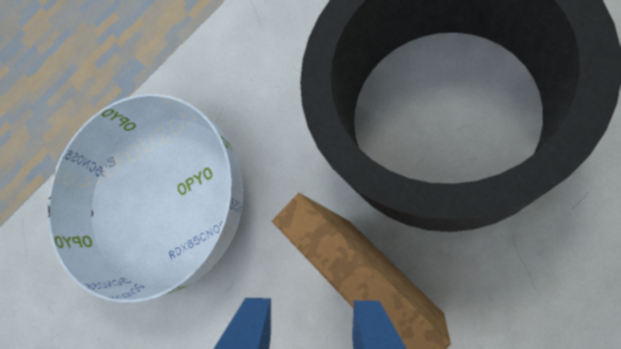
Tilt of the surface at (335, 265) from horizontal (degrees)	0
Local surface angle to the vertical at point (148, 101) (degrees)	4
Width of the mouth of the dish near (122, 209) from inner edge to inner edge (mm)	87
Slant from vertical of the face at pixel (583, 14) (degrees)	90
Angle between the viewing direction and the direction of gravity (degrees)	19
